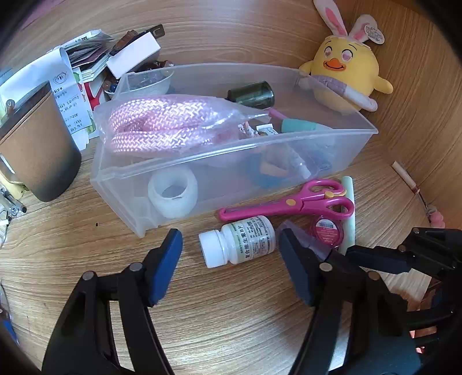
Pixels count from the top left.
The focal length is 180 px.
In the real world, how wide is the white pill bottle? Round it. Use a full sentence.
A grasp on the white pill bottle requires a jaw opening of about 0.03 m.

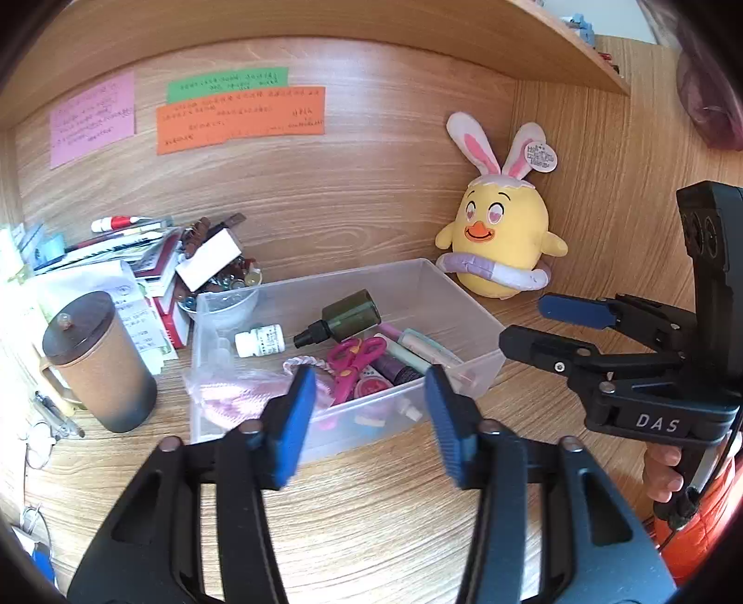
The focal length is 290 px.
In the real world, how wide is the dark green bottle at [347, 317]? Round it. Use a full sentence.
A grasp on the dark green bottle at [347, 317] requires a jaw opening of about 0.04 m.

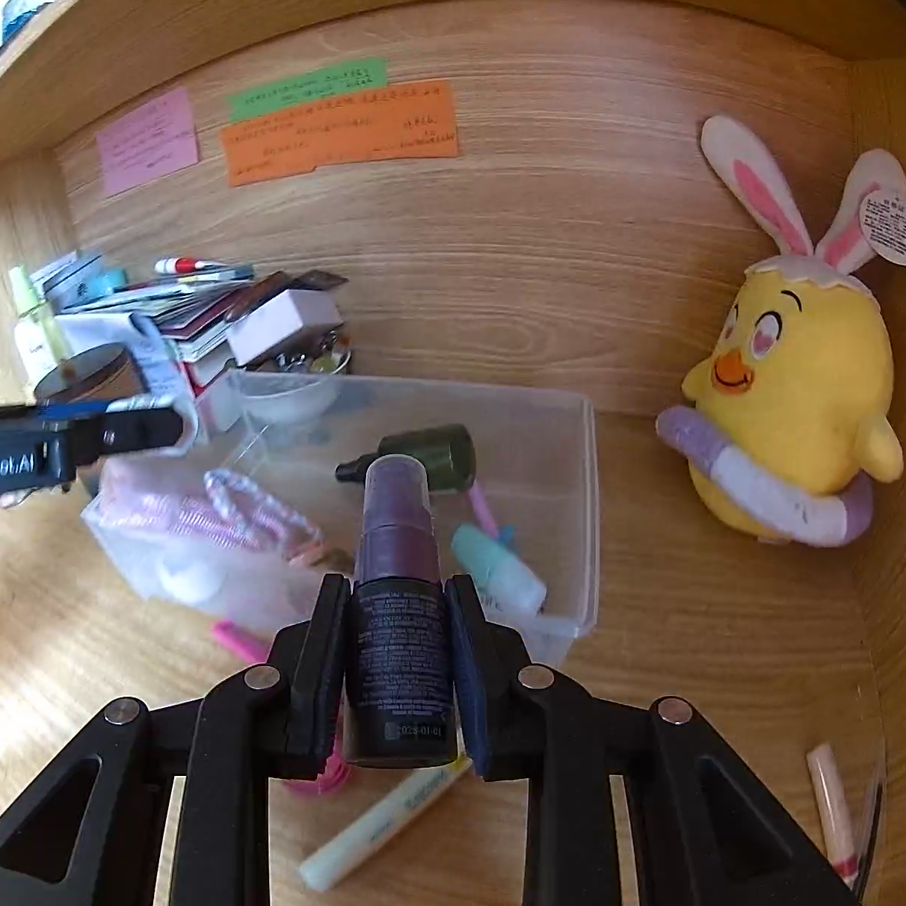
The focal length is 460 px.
In the real world, how wide is the dark purple bottle? Round it. Use a full sentence.
A grasp on the dark purple bottle requires a jaw opening of about 0.02 m.

